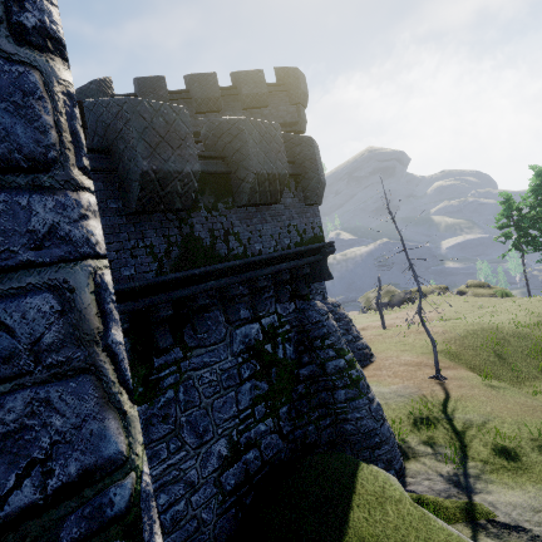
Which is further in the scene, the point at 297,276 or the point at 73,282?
the point at 297,276

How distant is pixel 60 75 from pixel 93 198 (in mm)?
483

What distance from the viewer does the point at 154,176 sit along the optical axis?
661cm

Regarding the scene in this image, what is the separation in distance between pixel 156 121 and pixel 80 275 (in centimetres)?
606

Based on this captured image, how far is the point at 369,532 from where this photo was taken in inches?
323

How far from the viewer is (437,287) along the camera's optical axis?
61.7m

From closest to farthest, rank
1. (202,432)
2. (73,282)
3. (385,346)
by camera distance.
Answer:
(73,282), (202,432), (385,346)

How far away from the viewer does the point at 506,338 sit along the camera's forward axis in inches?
909

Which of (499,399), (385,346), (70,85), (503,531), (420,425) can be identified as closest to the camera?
(70,85)

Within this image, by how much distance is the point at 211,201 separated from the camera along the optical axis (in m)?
8.58

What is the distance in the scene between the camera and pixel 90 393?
4.50ft

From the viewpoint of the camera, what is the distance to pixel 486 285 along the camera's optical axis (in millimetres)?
52599

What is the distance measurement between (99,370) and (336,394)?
10580 millimetres

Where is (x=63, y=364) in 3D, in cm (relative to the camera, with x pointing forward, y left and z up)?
(130, 71, -32)

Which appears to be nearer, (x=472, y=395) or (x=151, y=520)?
(x=151, y=520)

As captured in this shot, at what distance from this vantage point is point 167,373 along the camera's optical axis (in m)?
7.79

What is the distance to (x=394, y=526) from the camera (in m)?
8.27

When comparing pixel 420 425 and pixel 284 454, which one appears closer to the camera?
pixel 284 454

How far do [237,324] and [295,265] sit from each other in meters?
2.45

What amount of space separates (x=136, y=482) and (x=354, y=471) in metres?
9.17

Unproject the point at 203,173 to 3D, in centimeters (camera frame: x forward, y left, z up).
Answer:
(849, 149, 212)

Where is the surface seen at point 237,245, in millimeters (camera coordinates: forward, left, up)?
(9095, 802, 602)

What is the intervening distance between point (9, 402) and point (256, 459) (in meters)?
9.27
